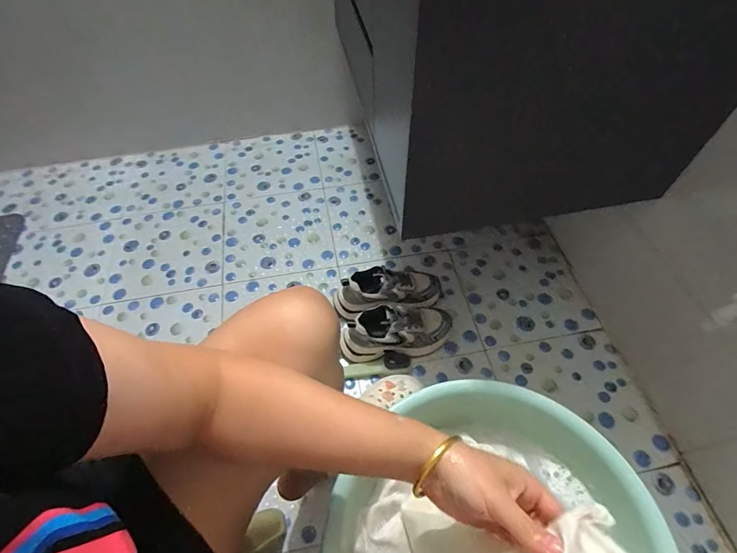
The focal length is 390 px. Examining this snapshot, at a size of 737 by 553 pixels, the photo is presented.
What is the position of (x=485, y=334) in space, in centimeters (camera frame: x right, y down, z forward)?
(27.6, 13.7, 93.2)

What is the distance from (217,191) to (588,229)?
3.513ft

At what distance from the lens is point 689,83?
0.542m

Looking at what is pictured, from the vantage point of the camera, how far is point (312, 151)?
1318 millimetres

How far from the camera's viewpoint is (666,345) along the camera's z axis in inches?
32.23

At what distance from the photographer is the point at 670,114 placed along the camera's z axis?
574 mm

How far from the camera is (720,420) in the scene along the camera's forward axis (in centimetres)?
69.5

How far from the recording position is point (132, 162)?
1194 mm

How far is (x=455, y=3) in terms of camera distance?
0.393 m

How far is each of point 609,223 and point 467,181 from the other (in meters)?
0.626

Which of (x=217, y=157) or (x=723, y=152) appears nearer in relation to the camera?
(x=723, y=152)

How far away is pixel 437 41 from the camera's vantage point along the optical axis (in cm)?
41.4

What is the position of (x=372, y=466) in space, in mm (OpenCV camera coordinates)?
(3, 152, 314)

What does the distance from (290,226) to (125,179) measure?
0.536 metres

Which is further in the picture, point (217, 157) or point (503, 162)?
point (217, 157)

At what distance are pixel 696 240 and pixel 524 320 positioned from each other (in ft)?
1.500

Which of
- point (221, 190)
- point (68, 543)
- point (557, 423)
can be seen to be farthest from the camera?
point (221, 190)

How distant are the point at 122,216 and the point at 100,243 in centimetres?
9.8

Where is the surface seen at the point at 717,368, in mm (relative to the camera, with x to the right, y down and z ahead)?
(634, 168, 715)

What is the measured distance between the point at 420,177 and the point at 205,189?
2.795 feet

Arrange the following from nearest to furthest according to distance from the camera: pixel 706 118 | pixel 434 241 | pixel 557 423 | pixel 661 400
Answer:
pixel 557 423 < pixel 706 118 < pixel 661 400 < pixel 434 241

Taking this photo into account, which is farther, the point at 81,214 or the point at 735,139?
the point at 81,214

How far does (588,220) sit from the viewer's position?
1057 millimetres
